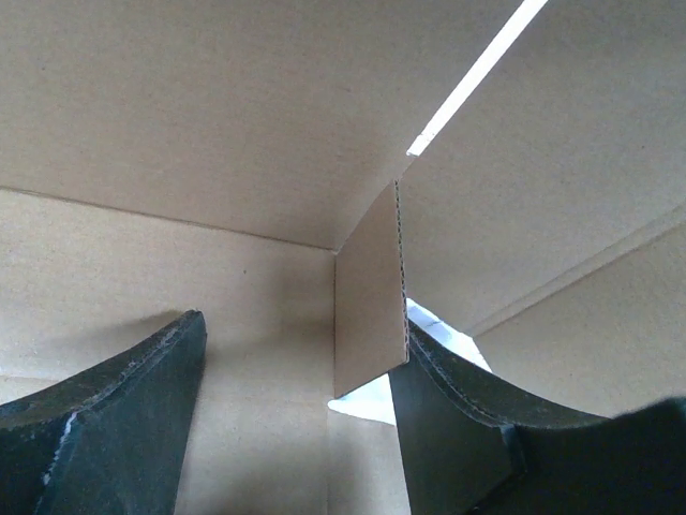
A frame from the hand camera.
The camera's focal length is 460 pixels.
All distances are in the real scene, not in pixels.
Can you estimate how far pixel (254, 357) is from pixel (580, 88)? Answer in a sentence.
A straight line from pixel (580, 88) to pixel (254, 357) would be 119 millimetres long.
Can you estimate how far pixel (557, 415) is from pixel (297, 48)? Answer in a sentence.
A straight line from pixel (297, 48) to pixel (557, 415) would be 84 millimetres long.
Can you estimate how far pixel (479, 422) is from pixel (334, 119)? Answer in a sentence.
A straight line from pixel (334, 119) to pixel (479, 422) would be 80 millimetres long.
Quick one: depth of pixel (580, 88)? Answer in a sentence.
The z-distance from the camera to pixel (580, 88) is 112 millimetres.
From this vantage point, how far off is pixel (557, 415)? Answer in a sentence.
From the lens, pixel (557, 415) is about 70 millimetres away.
How far into the scene is pixel (428, 104), counting from the camera? Answer in a sentence.
The z-distance from the camera to pixel (428, 104) is 114 millimetres.
From the camera, how far is pixel (297, 48)? Answer in a sentence.
The picture puts pixel (297, 48) at a depth of 98 millimetres.
